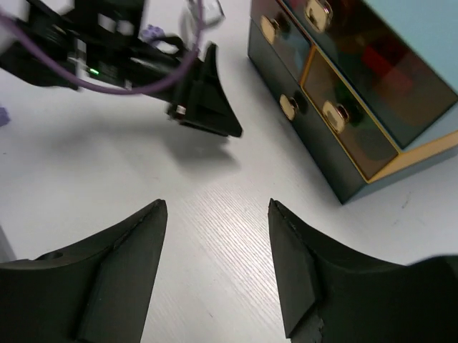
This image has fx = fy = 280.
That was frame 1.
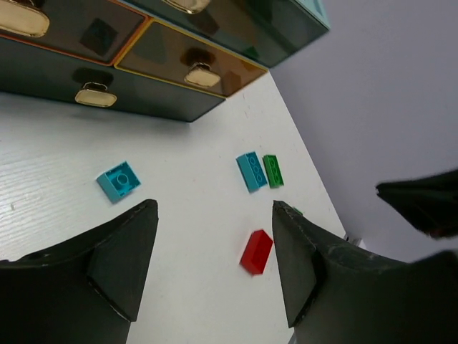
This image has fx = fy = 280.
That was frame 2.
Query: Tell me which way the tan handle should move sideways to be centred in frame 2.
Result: right
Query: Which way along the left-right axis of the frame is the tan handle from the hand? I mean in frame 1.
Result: right
